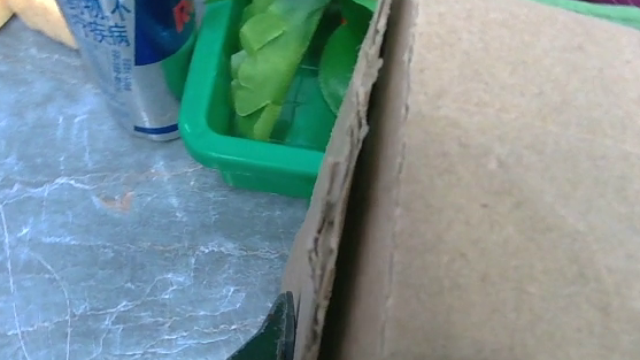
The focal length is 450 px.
> Does a leftward nudge carry the paper box @ [482, 252] away from the centre or toward the centre of the image?
A) away from the centre B) toward the centre
B
> To move the can @ [129, 20] closer to the middle of the picture, which way would it have to go, left or right?
A) right B) left
A
